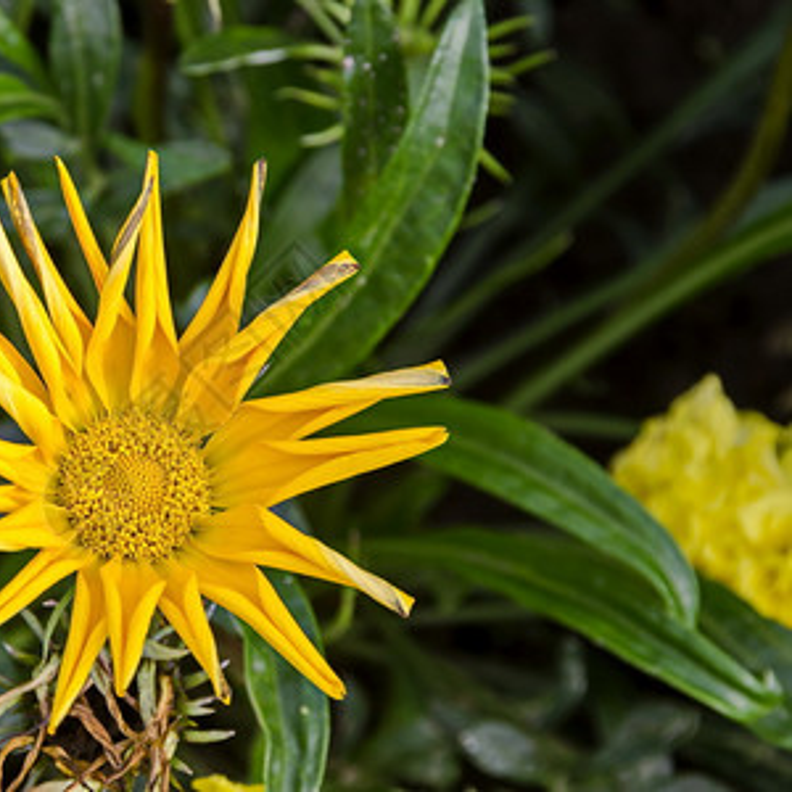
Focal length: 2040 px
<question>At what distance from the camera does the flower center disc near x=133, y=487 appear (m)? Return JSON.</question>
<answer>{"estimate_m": 0.246}</answer>
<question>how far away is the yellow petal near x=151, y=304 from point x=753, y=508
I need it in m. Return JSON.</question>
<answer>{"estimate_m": 0.108}</answer>
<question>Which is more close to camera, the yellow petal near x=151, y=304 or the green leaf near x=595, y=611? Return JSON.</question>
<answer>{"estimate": "yellow petal"}</answer>
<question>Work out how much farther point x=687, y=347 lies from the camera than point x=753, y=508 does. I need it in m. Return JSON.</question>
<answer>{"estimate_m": 0.114}</answer>
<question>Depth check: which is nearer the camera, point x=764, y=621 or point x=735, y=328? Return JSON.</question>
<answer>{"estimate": "point x=764, y=621"}</answer>
